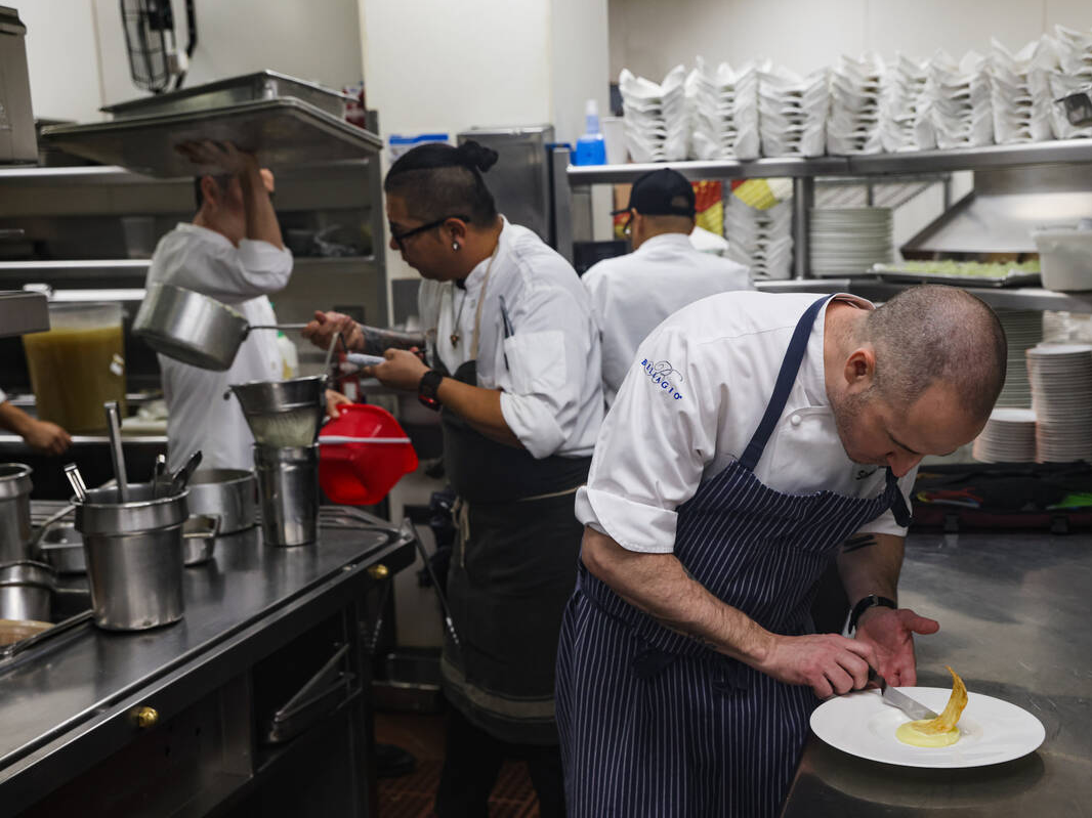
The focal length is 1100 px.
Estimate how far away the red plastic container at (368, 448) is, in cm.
261.5
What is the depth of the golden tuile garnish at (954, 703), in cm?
141.6
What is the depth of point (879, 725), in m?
1.41
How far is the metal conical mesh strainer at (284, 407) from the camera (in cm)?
237.1
